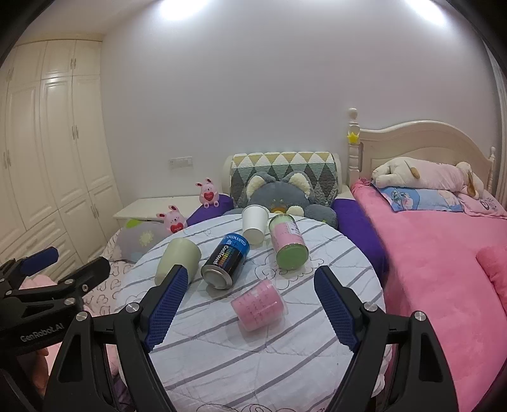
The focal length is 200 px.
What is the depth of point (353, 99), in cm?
95.0
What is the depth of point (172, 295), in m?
0.092
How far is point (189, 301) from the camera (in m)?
0.322
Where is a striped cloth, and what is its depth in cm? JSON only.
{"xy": [253, 348], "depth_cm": 23.2}
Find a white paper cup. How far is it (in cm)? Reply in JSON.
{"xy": [253, 223], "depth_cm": 46.6}
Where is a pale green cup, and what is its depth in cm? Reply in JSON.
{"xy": [177, 259], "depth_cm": 34.8}
